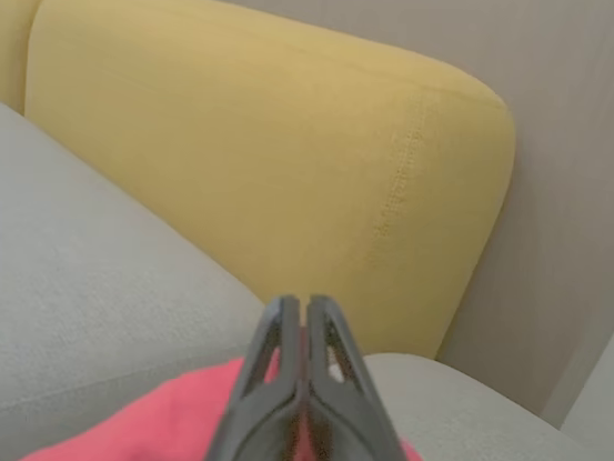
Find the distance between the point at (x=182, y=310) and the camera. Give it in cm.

60.3

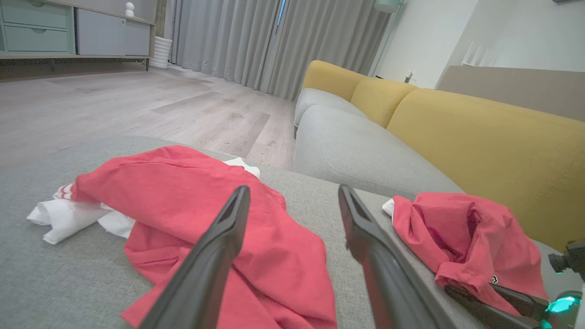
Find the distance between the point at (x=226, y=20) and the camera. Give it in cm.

308.6

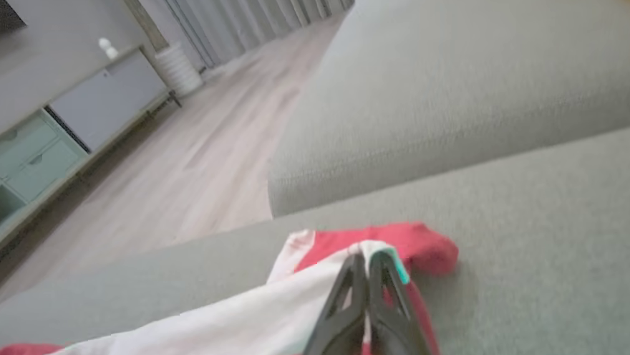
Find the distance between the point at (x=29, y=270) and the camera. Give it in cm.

170.0

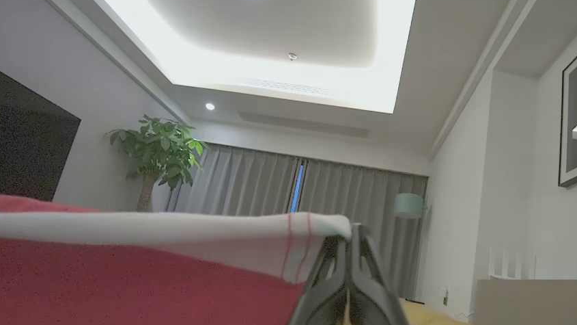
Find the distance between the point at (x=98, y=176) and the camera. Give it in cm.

317.4

